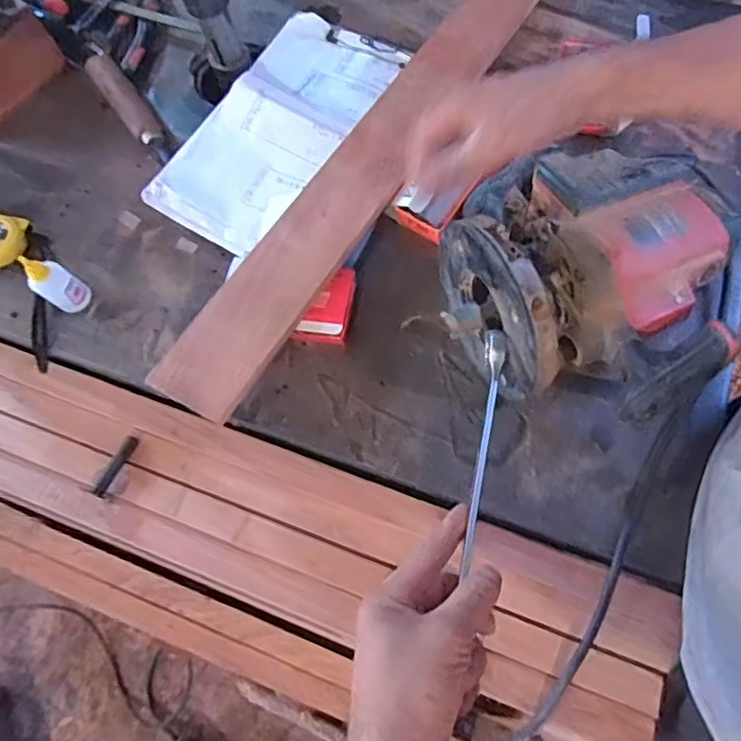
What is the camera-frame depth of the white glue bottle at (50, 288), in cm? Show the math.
Edge pixels: (18, 259), (89, 305)
True span parallel to the image plane ≈ 8.1 cm
Span in pixels = sqrt((89 - 18)^2 + (305 - 259)^2) = 85 px
Focal length ≈ 610 px
Depth = focal length * true span / span in pixels = 610 * 8.1 / 85 = 58.1 cm
